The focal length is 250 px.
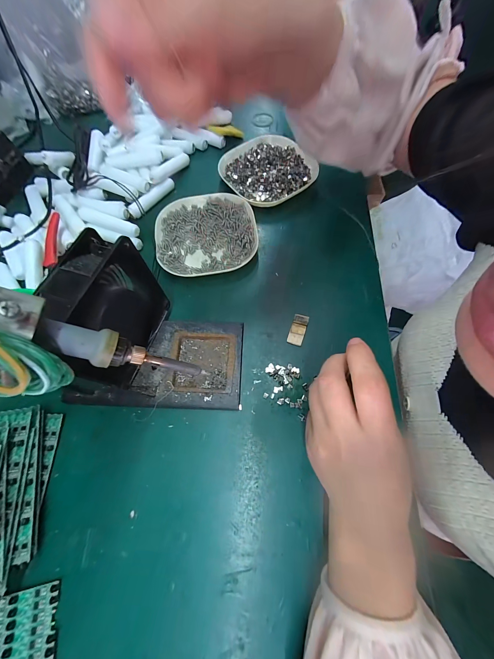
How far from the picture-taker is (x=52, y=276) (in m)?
0.192

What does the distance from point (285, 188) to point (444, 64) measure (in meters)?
0.201

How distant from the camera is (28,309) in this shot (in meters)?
0.121

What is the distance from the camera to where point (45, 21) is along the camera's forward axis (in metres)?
0.382

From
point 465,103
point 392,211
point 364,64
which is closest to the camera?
point 364,64

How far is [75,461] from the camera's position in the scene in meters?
0.262

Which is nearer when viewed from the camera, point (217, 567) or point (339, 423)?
point (339, 423)

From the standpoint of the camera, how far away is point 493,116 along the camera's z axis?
0.656 feet

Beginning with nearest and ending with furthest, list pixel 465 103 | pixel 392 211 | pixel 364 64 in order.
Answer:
pixel 364 64
pixel 465 103
pixel 392 211

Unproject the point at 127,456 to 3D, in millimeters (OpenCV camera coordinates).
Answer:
(-127, 134, 263)

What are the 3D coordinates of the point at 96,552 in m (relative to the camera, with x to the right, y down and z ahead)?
(-0.141, 0.208, 0.232)

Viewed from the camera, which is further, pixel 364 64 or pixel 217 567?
pixel 217 567

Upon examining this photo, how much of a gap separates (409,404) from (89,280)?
1.093 ft

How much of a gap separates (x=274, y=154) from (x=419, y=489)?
1.627 feet

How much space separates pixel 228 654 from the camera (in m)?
0.203

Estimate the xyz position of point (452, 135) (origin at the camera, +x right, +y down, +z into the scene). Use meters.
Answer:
(0.185, -0.176, 0.222)

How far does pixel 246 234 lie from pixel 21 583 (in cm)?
43.1

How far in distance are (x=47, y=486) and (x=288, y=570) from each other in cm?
24.8

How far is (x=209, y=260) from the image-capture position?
0.347 m

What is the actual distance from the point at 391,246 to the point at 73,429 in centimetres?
84.4

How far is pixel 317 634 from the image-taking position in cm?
17.3

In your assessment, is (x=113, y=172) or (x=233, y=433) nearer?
(x=233, y=433)

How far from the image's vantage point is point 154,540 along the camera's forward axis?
0.233m
